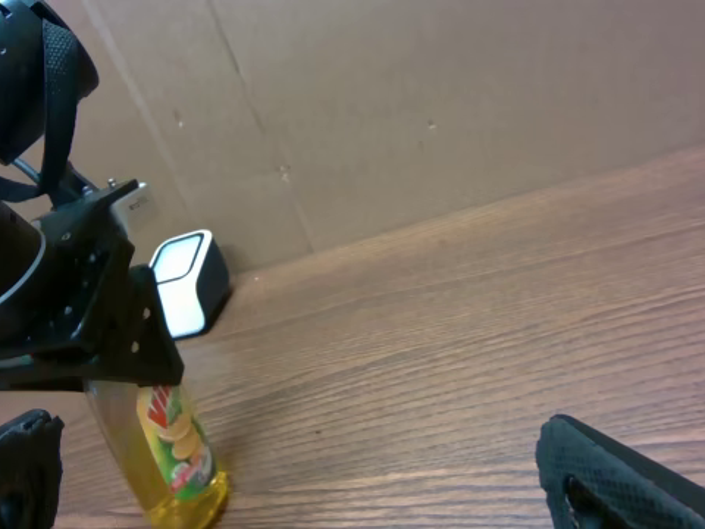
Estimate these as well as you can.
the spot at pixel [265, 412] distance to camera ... 0.399 meters
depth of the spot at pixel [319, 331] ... 0.480 meters
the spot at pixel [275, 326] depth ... 0.518 meters
